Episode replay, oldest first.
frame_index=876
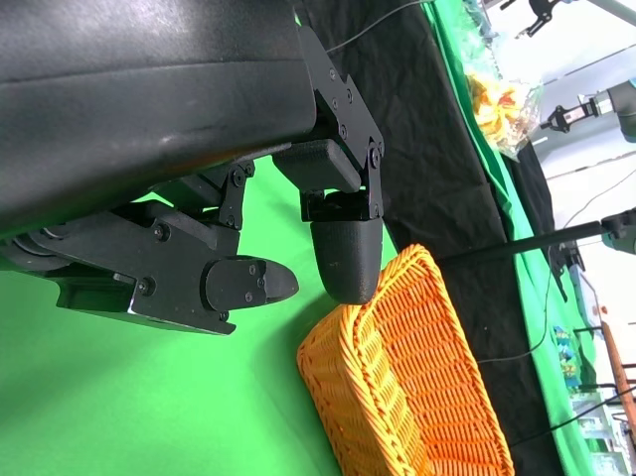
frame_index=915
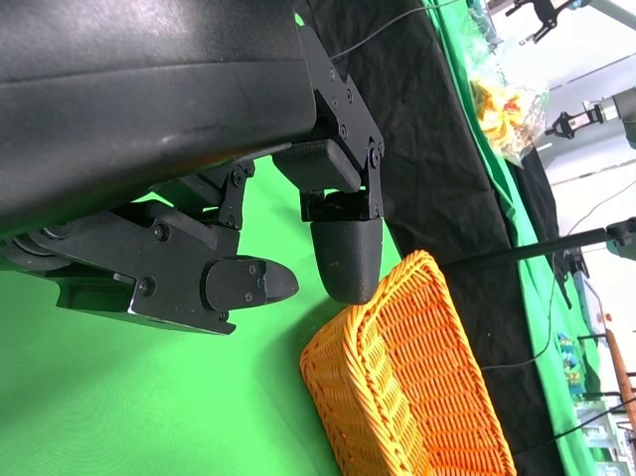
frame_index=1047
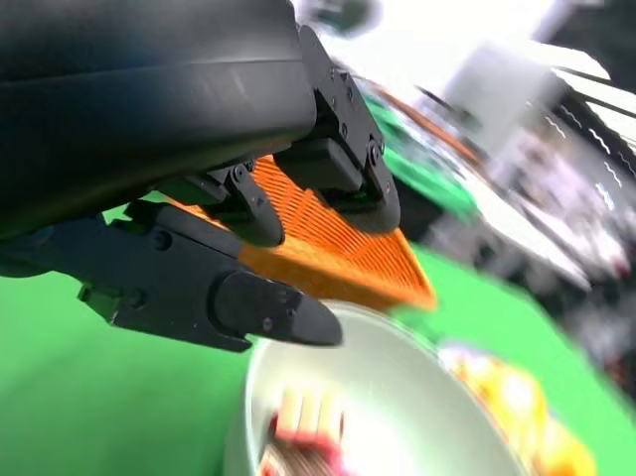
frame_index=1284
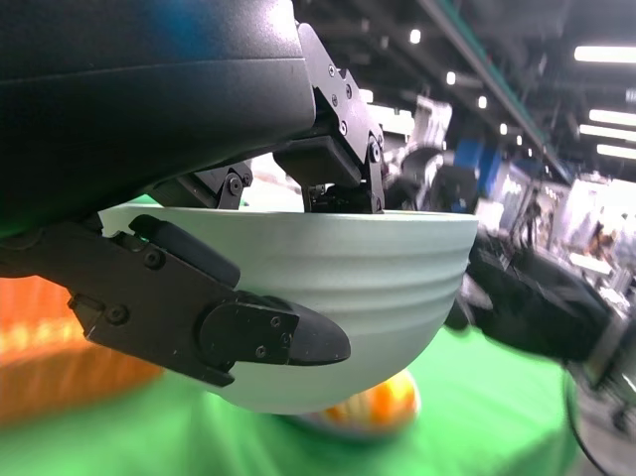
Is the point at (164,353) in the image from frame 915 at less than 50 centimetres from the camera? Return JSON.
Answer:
{"answer": true}
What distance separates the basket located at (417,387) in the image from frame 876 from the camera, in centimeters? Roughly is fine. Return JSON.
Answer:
{"answer_cm": 43}
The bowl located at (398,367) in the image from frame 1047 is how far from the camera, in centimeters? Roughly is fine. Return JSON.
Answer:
{"answer_cm": 30}
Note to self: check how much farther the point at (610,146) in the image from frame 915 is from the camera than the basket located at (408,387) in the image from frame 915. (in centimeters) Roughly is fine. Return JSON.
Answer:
{"answer_cm": 101}
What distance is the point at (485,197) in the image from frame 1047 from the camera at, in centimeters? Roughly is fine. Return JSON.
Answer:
{"answer_cm": 159}
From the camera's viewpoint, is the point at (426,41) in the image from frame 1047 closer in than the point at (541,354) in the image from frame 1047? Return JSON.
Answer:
{"answer": false}
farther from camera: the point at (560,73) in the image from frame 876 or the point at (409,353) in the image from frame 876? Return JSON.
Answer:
{"answer": "point at (560,73) in the image from frame 876"}
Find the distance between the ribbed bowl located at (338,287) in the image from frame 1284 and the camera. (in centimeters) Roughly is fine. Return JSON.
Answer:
{"answer_cm": 15}
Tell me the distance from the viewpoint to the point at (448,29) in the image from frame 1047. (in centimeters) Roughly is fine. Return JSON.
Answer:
{"answer_cm": 187}
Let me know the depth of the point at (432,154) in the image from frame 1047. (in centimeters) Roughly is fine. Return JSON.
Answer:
{"answer_cm": 105}
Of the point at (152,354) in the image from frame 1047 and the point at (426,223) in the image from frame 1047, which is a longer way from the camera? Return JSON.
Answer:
{"answer": "point at (426,223) in the image from frame 1047"}
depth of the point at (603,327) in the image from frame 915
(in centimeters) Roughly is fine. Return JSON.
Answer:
{"answer_cm": 138}
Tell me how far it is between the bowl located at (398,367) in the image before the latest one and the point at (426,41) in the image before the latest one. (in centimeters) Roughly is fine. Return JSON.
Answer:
{"answer_cm": 196}
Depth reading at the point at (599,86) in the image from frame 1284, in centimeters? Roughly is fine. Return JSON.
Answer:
{"answer_cm": 481}
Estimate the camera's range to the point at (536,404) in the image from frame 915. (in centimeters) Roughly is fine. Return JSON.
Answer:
{"answer_cm": 78}
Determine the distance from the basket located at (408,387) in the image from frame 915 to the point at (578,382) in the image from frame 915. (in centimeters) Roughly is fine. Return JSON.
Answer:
{"answer_cm": 62}
